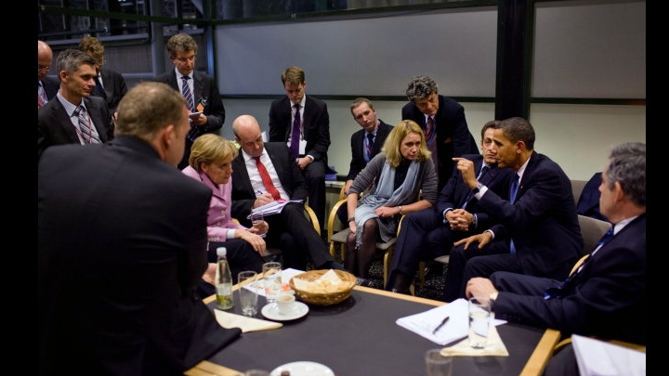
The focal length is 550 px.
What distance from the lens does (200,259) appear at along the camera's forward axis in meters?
1.73

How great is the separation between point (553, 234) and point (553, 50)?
6.76 feet

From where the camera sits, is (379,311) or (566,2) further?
(566,2)

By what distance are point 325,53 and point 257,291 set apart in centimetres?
358

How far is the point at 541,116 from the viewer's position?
4593 millimetres

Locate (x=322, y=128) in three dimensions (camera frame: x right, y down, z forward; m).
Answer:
(-0.10, -0.54, 5.01)

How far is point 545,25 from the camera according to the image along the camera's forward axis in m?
4.44

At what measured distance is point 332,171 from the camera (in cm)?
533

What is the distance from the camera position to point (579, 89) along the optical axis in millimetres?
4429

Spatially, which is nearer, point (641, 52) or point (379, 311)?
point (379, 311)

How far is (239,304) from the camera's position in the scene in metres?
2.35

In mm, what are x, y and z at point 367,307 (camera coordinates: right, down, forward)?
(136, 494, 2283)

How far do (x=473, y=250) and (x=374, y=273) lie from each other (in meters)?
1.32

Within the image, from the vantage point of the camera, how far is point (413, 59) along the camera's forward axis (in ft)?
16.7

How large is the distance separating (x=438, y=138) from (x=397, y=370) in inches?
112

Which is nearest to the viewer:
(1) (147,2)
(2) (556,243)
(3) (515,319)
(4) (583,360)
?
(4) (583,360)

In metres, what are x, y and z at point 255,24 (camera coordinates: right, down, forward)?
(-0.82, -1.72, 5.83)

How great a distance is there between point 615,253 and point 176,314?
1452mm

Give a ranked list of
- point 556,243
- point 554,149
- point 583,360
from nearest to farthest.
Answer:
point 583,360
point 556,243
point 554,149

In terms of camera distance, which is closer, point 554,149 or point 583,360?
point 583,360

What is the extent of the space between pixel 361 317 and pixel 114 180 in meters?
1.09

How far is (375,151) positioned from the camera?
4.64 m

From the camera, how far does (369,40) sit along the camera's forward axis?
17.2 feet
